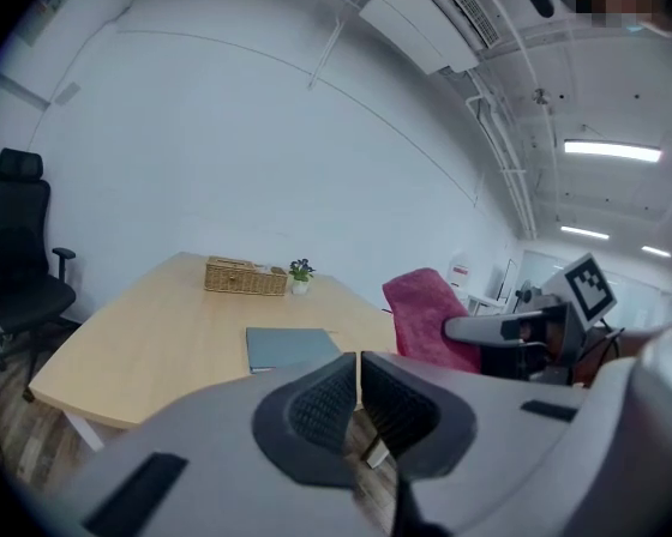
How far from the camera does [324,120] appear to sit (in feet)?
3.526

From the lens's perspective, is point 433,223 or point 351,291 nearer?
point 351,291

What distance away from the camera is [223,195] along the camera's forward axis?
3.193 feet

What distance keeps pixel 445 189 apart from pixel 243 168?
2.048m

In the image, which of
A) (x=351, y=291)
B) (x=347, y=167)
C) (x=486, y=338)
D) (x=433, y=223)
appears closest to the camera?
(x=486, y=338)

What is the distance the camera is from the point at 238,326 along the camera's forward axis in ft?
1.466

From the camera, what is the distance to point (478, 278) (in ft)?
8.519

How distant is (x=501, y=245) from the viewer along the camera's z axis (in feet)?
9.620

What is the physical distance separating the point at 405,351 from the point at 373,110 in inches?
69.38

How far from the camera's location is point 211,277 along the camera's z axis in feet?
1.899

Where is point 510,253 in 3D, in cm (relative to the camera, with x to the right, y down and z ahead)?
(445.0, -33.9, 340.2)

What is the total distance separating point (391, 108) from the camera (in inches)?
48.98

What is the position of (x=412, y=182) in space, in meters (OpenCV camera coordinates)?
(0.727, -0.831, 1.532)

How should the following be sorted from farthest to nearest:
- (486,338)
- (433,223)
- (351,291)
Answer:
(433,223) → (351,291) → (486,338)

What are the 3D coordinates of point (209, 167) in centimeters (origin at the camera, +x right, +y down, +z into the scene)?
(-77.8, -59.8, 88.9)

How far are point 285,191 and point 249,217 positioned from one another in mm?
288

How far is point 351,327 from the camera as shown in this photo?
0.616 m

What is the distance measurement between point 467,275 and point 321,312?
2107mm

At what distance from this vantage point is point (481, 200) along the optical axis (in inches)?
86.32

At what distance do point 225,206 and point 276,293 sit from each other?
2.304 feet

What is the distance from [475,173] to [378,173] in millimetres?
1913

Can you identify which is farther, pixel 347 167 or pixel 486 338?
pixel 347 167
